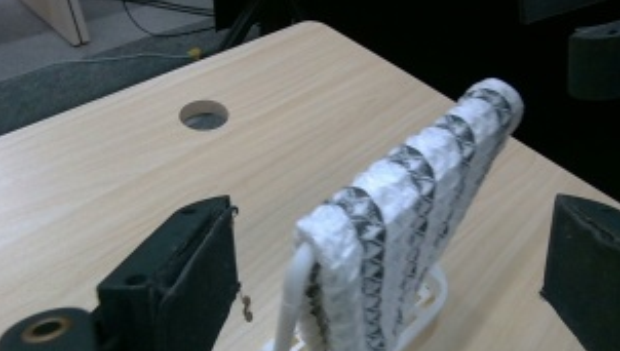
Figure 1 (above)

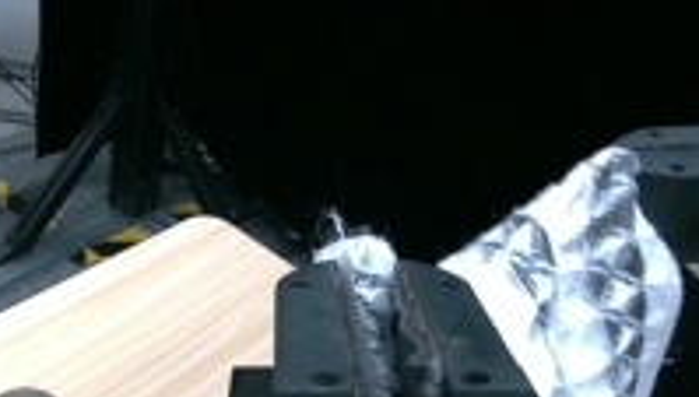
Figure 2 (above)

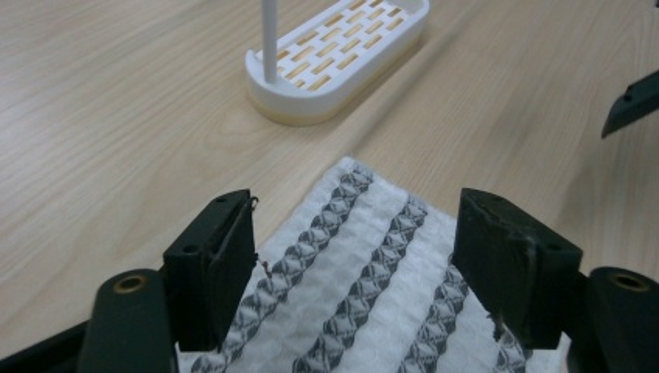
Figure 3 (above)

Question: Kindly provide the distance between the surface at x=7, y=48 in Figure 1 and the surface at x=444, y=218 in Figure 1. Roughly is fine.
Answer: about 1779 millimetres

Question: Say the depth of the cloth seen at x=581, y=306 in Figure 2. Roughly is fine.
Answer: about 161 millimetres

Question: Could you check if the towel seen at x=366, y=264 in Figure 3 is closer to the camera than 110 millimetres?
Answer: no

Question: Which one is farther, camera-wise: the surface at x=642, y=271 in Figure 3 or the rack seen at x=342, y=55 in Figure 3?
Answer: the rack seen at x=342, y=55 in Figure 3

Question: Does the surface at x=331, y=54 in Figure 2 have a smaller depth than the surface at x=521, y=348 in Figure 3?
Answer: no

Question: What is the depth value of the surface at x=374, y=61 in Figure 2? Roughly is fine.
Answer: about 1252 millimetres

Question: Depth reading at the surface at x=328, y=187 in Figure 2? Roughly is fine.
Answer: about 1389 millimetres

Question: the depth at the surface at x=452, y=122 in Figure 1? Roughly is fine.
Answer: about 191 millimetres

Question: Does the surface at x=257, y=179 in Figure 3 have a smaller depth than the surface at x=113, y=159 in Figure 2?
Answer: yes

